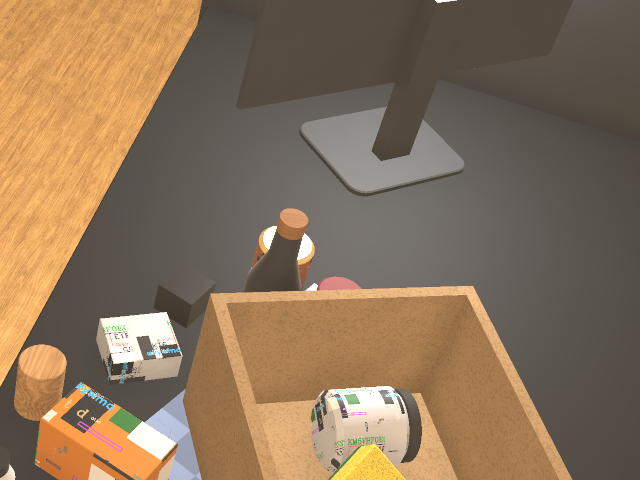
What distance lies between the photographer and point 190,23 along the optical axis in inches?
138.08

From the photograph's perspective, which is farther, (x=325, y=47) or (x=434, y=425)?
(x=325, y=47)

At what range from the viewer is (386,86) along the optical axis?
1.816 meters

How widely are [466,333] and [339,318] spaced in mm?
144

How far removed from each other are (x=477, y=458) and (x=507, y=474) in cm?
6.2

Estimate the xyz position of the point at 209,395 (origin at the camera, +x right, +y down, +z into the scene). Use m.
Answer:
(-0.112, 0.157, 1.127)

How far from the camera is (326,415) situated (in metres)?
1.177

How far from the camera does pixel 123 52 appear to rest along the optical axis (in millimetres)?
3297

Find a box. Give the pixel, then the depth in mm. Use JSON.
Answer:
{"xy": [138, 348], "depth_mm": 1222}

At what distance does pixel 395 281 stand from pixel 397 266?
3.1 cm

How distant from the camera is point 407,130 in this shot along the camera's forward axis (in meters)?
1.626

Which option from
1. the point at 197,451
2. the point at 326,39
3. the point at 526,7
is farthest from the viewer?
the point at 526,7

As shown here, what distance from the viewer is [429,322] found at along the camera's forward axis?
4.042 feet

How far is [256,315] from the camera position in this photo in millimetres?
1143

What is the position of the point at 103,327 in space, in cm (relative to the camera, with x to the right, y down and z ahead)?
(-24.0, 9.7, 123.2)

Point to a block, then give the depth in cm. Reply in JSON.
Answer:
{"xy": [184, 295], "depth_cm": 129.5}

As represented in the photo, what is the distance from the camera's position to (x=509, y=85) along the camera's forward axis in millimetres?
1859

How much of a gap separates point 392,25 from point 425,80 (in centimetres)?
11.2

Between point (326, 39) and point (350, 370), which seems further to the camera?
point (326, 39)
